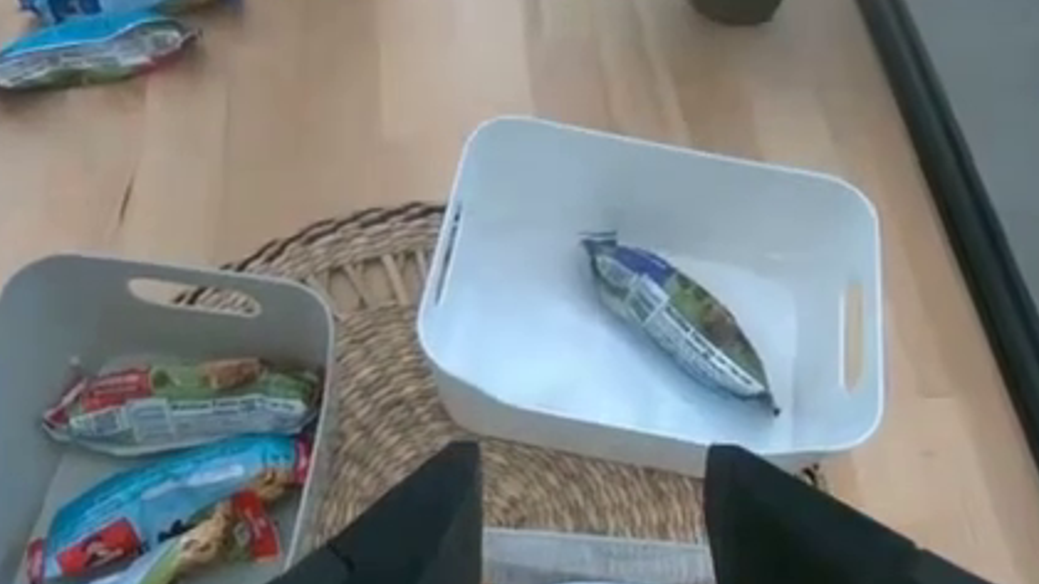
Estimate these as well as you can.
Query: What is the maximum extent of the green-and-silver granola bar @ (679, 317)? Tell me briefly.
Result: Somewhere around 12.8 cm.
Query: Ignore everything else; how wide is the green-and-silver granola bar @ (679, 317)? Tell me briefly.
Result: Probably around 3.7 cm.
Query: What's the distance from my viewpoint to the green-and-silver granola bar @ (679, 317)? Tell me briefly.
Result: 41.2 cm from the camera.
